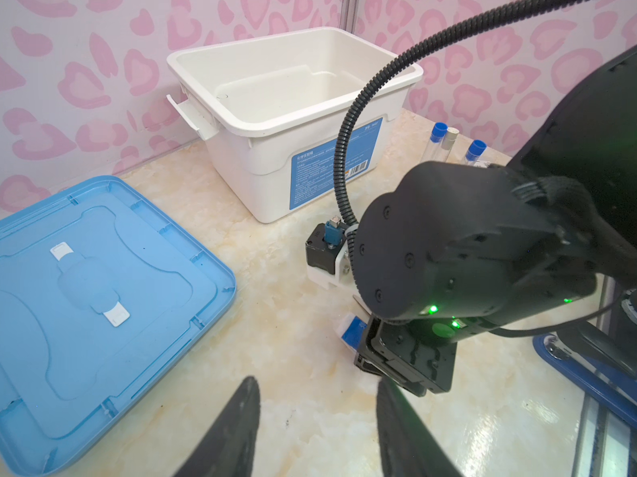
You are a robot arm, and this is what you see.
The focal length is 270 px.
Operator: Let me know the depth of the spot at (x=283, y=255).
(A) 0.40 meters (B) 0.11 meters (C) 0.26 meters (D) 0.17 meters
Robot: (A) 0.40 meters
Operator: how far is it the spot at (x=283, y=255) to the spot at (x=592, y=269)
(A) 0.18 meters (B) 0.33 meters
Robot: (B) 0.33 meters
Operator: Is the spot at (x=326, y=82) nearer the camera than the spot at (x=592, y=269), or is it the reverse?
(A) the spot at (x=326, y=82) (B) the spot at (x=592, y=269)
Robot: (B) the spot at (x=592, y=269)
